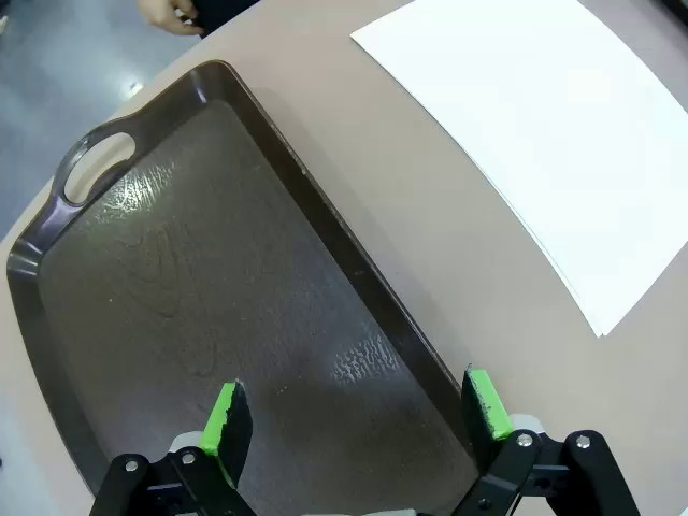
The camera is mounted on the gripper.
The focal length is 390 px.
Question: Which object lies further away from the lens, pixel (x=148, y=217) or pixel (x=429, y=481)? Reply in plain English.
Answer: Pixel (x=148, y=217) is deeper.

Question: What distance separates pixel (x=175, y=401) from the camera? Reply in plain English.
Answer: Looks like 249 mm.

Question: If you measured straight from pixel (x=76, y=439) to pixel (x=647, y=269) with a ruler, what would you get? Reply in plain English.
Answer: roughly 465 mm

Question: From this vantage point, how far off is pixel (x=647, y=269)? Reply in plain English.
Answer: Around 219 mm.

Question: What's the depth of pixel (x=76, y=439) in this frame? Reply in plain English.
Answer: 245 mm.

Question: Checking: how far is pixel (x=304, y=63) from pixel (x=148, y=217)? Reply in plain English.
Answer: I get 172 mm.

